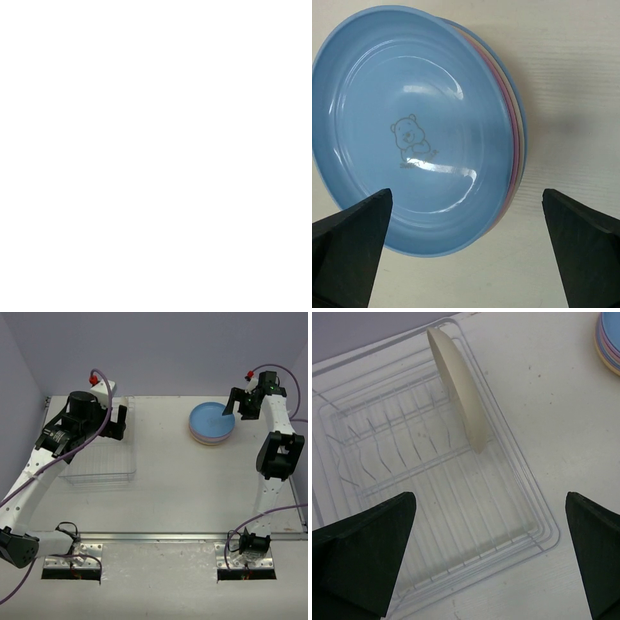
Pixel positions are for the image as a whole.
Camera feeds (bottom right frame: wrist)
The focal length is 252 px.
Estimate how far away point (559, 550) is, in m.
0.439
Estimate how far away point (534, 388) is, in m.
0.499
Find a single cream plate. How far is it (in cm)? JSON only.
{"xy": [457, 388], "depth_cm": 29.8}
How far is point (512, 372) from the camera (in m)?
0.508
